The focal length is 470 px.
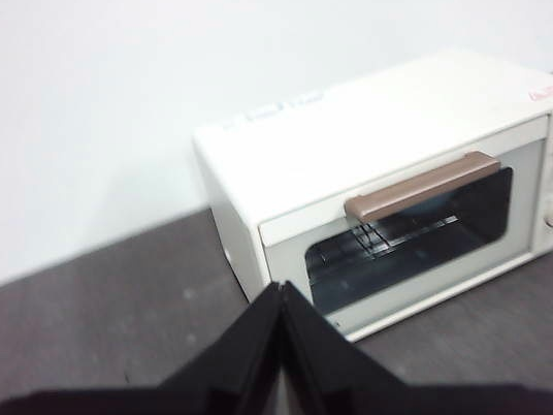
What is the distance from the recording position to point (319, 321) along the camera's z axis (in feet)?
0.342

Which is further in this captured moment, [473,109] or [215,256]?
[215,256]

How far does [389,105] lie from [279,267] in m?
0.225

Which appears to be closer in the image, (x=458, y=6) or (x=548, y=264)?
(x=548, y=264)

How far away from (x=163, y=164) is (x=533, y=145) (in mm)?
485

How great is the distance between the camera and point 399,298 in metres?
0.482

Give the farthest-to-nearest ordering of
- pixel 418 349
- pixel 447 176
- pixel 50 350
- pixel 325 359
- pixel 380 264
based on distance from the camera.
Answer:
pixel 50 350
pixel 418 349
pixel 380 264
pixel 447 176
pixel 325 359

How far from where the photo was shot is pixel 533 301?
510 millimetres

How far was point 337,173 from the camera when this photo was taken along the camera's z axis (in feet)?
1.331

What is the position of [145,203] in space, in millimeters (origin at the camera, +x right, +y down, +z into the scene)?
(-200, -6, 718)

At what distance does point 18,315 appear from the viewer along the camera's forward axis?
628 millimetres

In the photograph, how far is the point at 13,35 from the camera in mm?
556

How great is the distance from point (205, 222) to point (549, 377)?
1.600 ft

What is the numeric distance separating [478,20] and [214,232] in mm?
576

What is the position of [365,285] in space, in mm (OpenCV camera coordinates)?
(87, 76, 456)

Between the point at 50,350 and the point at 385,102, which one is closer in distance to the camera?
the point at 385,102

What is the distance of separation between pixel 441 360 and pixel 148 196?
18.37 inches

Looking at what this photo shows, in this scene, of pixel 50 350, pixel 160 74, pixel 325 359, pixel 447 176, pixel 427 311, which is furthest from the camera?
pixel 160 74

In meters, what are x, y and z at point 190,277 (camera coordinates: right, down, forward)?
(-0.116, 0.094, 0.634)

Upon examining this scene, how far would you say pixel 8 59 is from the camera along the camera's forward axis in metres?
0.565

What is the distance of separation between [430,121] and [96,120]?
433 mm

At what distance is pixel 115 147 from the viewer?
659 mm

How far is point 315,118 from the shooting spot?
508 millimetres
